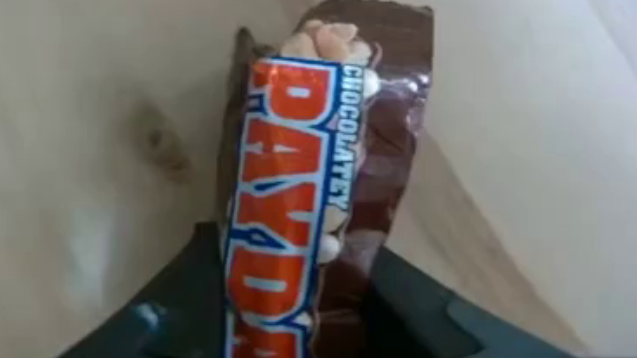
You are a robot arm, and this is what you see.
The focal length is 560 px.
[INFO] the spot at pixel 442,208 z distance from camera: 4.6 inches
[INFO] Distance (the spot at pixel 104,241, the dark brown candy bar at pixel 310,179): 2.0 inches
[INFO] camera-to-dark brown candy bar at pixel 310,179 distance: 3.0 inches
[INFO] distance camera to the spot at pixel 534,220: 4.7 inches
[INFO] distance camera to the spot at pixel 23,151: 4.0 inches
[INFO] nearest to cam (the spot at pixel 355,125|the spot at pixel 173,199): the spot at pixel 355,125
[INFO] distance from camera to the spot at pixel 104,241: 4.1 inches
